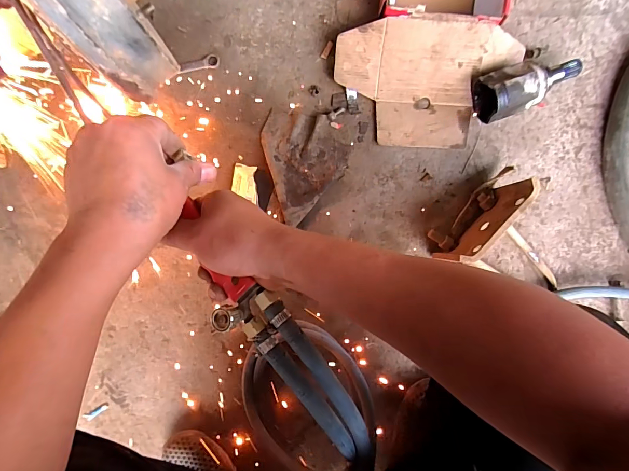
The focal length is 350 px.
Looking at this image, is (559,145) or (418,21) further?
(559,145)

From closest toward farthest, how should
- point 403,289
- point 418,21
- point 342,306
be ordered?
point 403,289 → point 342,306 → point 418,21

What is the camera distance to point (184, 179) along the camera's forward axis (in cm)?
29.7

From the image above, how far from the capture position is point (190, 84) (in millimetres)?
602

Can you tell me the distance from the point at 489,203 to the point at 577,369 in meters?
0.45

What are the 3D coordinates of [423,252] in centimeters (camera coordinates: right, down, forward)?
(18.7, 3.1, 60.2)

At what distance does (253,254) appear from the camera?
0.908 feet

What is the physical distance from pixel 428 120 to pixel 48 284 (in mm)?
575

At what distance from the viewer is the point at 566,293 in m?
0.60

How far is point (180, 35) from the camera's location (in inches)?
23.98

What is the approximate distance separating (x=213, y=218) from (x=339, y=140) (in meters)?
0.38

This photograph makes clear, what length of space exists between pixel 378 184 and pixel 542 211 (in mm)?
283

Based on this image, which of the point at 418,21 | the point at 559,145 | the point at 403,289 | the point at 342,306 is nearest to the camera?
the point at 403,289

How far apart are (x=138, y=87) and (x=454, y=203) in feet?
1.65

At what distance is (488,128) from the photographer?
60.8 centimetres

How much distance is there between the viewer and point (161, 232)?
0.27 meters

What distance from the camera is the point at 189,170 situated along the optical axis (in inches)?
12.31

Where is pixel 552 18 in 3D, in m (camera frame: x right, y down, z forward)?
(0.398, -0.362, 0.606)

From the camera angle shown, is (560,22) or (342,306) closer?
(342,306)

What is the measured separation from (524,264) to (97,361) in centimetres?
75.8

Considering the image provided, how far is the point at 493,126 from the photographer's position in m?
0.61

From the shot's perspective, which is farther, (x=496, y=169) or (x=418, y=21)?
(x=496, y=169)

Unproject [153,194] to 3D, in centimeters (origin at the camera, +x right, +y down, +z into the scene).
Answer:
(-11.7, -2.9, 25.8)
